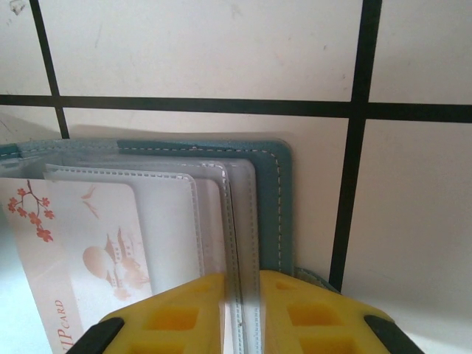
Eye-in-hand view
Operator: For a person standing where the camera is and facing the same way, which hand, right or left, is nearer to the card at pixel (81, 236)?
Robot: left
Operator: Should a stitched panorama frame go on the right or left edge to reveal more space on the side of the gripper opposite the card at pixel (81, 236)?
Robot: right
